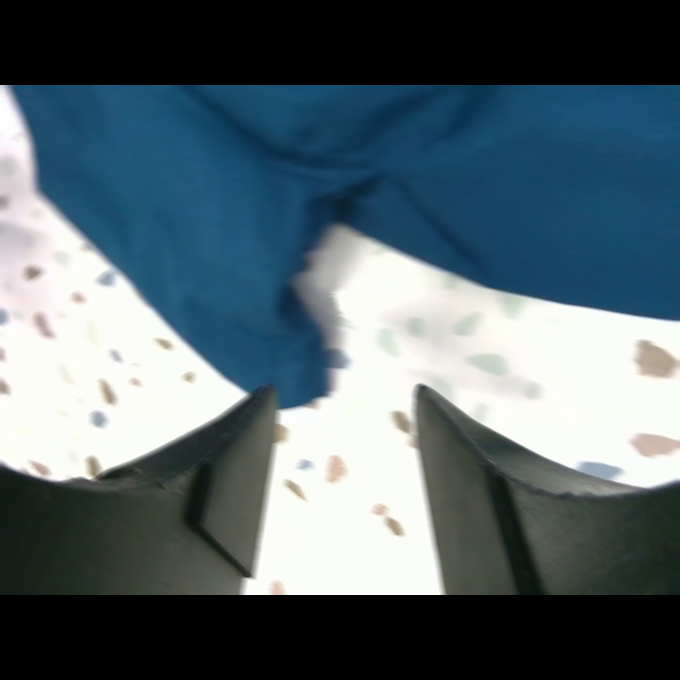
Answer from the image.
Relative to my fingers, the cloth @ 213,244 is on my left.
